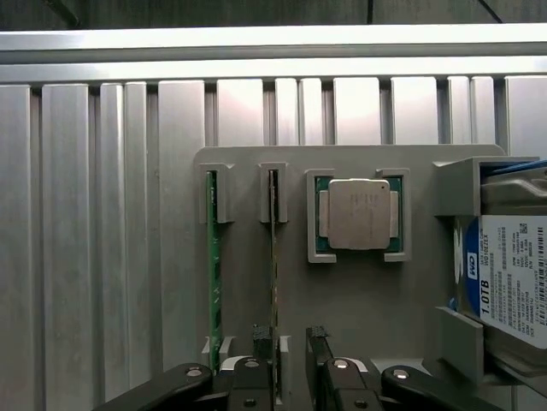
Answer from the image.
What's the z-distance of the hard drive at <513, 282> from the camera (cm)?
16.3
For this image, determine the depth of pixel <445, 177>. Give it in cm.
21.2
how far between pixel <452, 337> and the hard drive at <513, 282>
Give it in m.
0.062
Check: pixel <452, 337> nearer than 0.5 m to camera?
yes
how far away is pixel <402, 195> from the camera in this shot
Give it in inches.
8.3
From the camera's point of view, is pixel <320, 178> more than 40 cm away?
no
